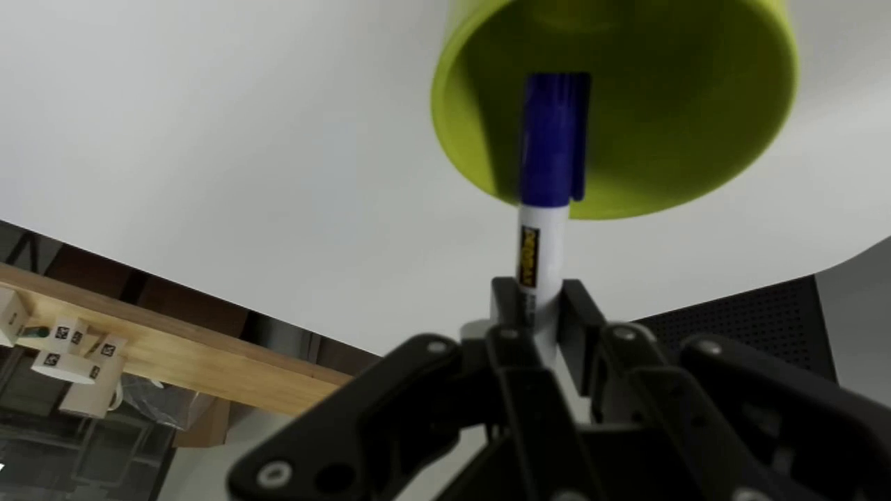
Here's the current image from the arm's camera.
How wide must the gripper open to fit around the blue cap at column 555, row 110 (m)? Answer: 0.018 metres
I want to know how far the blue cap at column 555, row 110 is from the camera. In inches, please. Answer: 5.5 inches
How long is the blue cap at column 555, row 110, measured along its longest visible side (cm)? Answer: 3.6 centimetres
